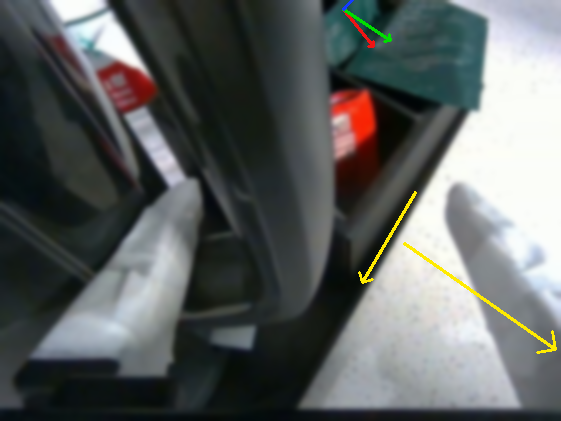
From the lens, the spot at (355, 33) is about 22 cm away.
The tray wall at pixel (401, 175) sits 18 cm from the camera.
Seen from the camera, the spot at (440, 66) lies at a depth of 19 cm.
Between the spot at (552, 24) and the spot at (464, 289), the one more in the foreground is the spot at (464, 289).
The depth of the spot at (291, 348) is 20 cm.
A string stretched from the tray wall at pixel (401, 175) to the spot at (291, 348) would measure 11 cm.
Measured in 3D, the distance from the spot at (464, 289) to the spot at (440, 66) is 12 cm.
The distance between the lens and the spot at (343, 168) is 21 cm.
